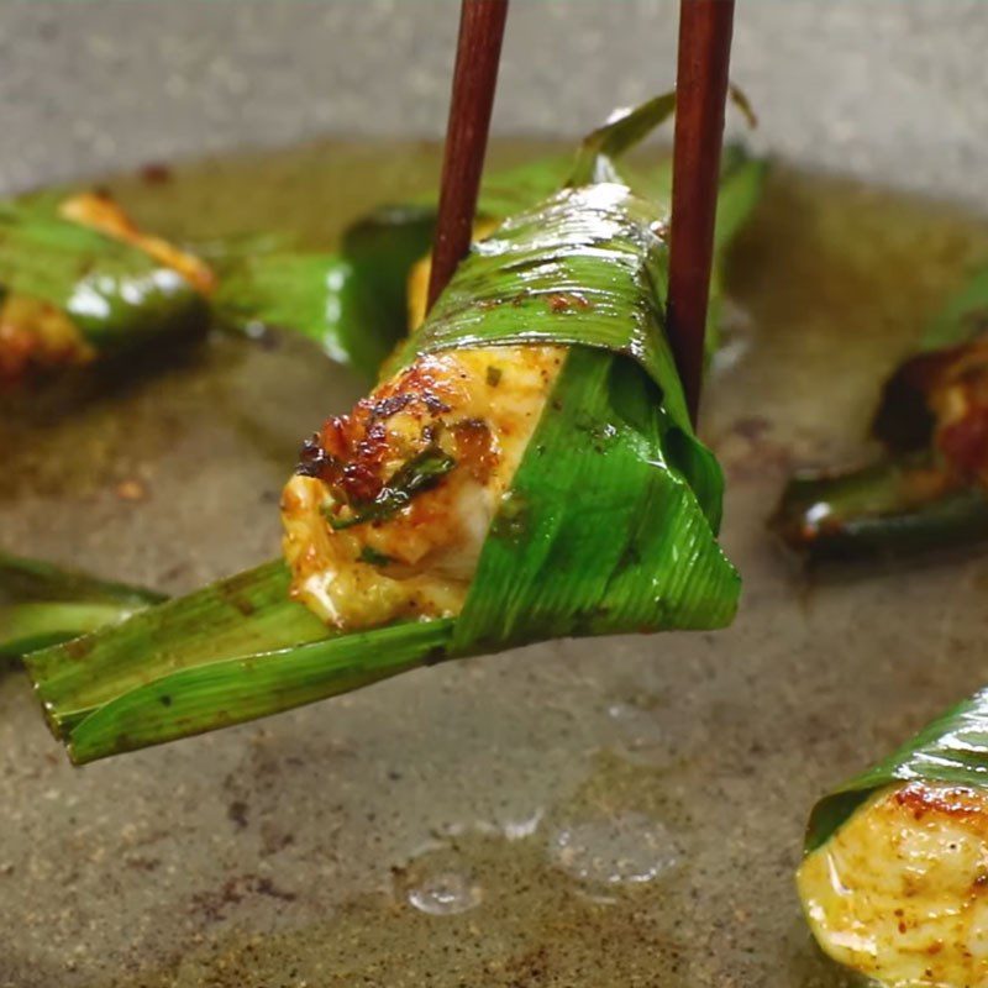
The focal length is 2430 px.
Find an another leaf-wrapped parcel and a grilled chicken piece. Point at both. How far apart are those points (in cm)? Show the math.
Another leaf-wrapped parcel: pixel (536, 536), depth ≈ 33.4 cm
Grilled chicken piece: pixel (413, 484), depth ≈ 33.5 cm
Gap in the image plane ≈ 1.8 cm
Depth gap = 33.5 − 33.4 = 0.1 cm
Distance = √(gap in the image plane² + depth gap²) = √(1.8² + 0.1²) = 1.8 cm
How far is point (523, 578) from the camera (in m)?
0.335
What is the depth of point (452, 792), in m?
0.379
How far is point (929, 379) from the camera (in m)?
0.444
